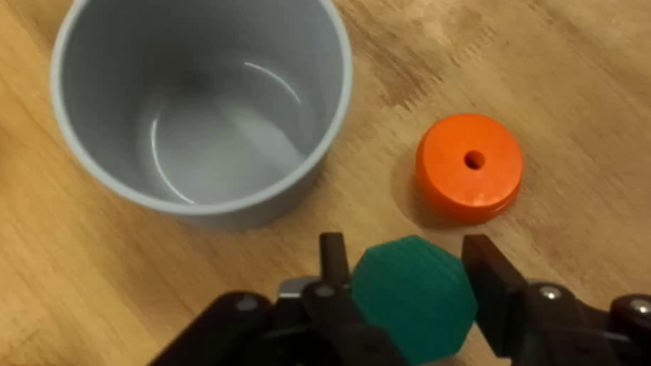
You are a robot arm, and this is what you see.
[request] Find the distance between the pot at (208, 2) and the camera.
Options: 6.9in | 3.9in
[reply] 6.9in
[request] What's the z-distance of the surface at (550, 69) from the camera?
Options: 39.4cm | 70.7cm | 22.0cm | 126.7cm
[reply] 22.0cm
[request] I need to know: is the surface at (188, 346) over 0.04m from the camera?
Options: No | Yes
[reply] Yes
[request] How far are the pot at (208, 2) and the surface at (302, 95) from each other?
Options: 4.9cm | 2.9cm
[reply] 4.9cm
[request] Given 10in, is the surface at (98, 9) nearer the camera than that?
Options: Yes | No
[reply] Yes
